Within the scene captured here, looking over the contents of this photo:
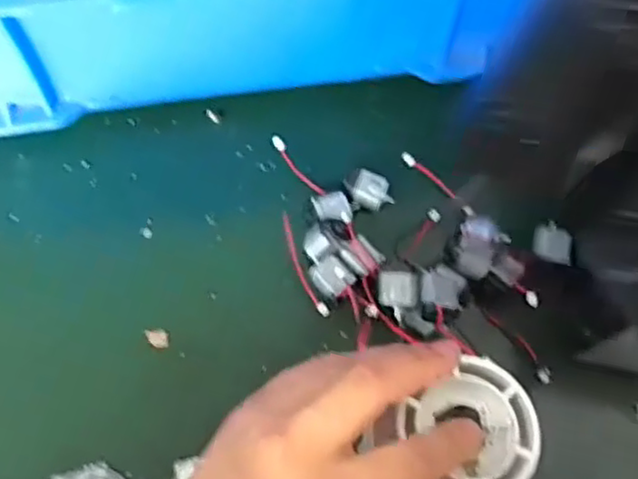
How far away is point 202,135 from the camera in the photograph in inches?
15.79

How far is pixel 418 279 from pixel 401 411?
94mm

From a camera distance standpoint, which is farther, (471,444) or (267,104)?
(267,104)

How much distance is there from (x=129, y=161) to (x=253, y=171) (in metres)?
0.074

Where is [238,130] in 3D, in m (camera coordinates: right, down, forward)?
(-0.050, -0.067, 0.402)

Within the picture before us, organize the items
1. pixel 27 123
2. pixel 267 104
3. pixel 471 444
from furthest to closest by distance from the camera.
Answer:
1. pixel 267 104
2. pixel 27 123
3. pixel 471 444

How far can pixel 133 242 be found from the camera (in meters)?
0.379

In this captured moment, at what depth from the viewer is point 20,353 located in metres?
0.353

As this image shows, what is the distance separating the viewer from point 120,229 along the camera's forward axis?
0.379 metres

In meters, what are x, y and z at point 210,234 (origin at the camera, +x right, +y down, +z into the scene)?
(-0.063, -0.003, 0.382)

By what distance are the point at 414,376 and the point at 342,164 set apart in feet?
0.579

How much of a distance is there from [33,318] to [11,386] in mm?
37

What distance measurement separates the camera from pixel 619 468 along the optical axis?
362mm

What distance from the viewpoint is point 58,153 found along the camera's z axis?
388mm

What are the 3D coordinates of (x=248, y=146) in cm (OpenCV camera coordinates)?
(-4.3, -5.6, 39.9)

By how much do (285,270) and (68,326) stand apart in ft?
0.403

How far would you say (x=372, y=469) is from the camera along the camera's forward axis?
239mm

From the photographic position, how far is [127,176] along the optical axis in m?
0.389

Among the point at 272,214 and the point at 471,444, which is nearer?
the point at 471,444

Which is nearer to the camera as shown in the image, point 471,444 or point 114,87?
point 471,444

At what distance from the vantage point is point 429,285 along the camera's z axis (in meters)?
0.346

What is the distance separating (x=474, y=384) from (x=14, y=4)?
0.260 m

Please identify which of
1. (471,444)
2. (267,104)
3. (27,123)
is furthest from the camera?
(267,104)
